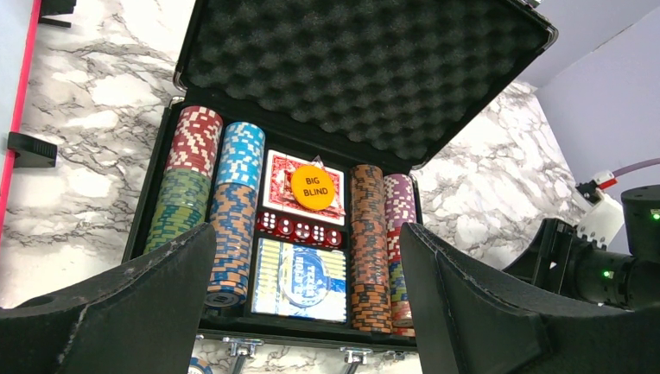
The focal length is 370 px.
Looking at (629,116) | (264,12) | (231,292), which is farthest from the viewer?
(629,116)

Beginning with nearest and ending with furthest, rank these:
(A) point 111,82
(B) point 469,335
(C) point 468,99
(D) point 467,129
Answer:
(B) point 469,335 → (A) point 111,82 → (C) point 468,99 → (D) point 467,129

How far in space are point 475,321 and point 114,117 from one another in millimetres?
362

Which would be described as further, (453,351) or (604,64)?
(604,64)

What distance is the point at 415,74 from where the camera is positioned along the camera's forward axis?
371 mm

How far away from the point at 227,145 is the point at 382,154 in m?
0.186

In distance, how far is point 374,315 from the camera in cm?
34.0

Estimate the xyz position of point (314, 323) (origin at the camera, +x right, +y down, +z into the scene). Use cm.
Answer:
(-1.4, 11.7, 32.0)

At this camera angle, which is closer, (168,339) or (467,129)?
(168,339)

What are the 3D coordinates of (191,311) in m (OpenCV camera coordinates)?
(-0.045, 0.040, 0.120)

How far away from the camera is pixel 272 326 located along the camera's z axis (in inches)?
11.58

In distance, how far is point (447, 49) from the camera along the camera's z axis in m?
0.352

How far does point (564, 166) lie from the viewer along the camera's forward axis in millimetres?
789

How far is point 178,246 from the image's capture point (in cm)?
11.3

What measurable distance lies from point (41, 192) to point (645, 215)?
0.516m

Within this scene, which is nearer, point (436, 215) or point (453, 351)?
point (453, 351)

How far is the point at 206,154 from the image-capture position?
1.060 feet

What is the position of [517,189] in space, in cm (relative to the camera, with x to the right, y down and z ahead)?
(32.5, 0.4, 64.9)

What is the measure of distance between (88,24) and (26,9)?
0.069 m

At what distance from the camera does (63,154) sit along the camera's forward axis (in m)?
0.307

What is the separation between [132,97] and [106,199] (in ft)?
0.364

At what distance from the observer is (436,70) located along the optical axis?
0.369 m

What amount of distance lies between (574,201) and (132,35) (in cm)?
80.3
